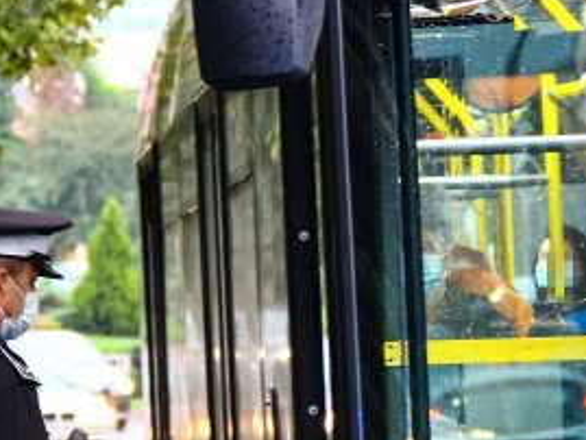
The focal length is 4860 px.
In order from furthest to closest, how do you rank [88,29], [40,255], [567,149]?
[88,29]
[40,255]
[567,149]

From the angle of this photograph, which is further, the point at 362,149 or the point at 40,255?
the point at 40,255

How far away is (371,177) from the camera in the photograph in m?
7.87

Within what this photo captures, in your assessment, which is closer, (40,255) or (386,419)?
(386,419)

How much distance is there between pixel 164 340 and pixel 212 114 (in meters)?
4.43

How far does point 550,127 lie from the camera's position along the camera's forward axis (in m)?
7.73

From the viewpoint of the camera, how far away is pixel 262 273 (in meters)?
9.75

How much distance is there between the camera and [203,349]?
12.5m

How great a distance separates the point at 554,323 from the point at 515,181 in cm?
24

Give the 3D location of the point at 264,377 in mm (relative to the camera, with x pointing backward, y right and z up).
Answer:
(-9826, -57, -319)

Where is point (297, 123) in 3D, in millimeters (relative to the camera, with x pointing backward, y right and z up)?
(-8057, 7, 161)

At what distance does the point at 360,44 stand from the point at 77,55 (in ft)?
80.3

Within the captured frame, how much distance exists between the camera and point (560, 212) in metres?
7.70

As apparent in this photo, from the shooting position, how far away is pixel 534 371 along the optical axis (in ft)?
25.3

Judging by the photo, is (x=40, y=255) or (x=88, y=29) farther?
(x=88, y=29)

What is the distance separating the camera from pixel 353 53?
786cm

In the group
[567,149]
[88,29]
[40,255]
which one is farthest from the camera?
[88,29]

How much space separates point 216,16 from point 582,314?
2.71 ft

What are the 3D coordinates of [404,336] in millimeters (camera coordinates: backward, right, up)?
(-7857, 179, -188)

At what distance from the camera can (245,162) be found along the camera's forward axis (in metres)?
10.1

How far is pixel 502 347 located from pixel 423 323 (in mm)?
166

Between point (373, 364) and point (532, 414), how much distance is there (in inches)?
12.3

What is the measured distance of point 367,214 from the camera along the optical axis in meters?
7.87
